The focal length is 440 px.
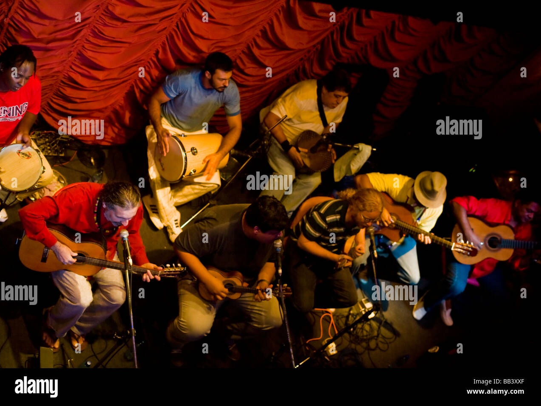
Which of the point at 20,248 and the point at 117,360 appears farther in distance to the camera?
the point at 117,360

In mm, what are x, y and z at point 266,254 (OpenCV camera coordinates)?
(-34, 407, 3494)

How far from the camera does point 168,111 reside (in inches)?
160

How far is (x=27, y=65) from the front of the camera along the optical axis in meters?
2.98

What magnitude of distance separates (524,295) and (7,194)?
512cm

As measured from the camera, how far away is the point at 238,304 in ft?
11.7

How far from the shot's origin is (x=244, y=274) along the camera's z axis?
3.60m

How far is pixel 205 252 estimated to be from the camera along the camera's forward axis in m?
3.36

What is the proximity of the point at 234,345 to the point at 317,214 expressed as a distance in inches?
53.7

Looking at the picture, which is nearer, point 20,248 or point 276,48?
point 20,248

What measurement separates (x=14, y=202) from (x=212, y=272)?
190 centimetres

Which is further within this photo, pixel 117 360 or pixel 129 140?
pixel 129 140

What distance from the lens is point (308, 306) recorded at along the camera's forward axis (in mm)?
4020

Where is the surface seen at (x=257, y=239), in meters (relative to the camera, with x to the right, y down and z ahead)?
(-0.10, 0.27, 3.23)

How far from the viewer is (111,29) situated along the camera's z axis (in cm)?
358

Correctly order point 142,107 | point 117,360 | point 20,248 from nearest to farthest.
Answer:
1. point 20,248
2. point 117,360
3. point 142,107

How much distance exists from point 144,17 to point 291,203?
2242 millimetres

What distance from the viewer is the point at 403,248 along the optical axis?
4581 mm

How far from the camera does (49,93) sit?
382 cm

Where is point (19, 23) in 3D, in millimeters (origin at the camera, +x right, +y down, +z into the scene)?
(-1838, -1314, 3242)

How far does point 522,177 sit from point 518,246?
29.4 inches

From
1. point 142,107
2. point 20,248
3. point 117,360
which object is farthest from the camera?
point 142,107

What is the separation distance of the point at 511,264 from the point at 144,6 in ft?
15.0
